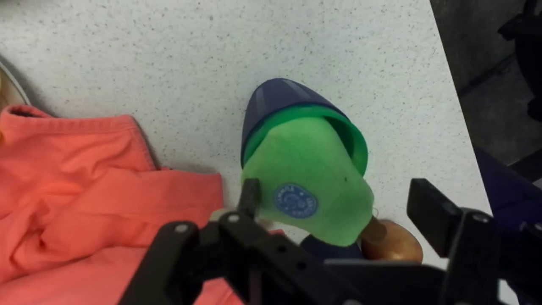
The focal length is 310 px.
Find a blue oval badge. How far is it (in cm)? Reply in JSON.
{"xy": [296, 202], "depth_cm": 16.1}
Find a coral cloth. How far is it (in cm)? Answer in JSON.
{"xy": [89, 199], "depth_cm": 22.4}
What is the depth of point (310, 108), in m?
0.18
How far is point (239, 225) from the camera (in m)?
0.11
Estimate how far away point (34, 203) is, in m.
0.24
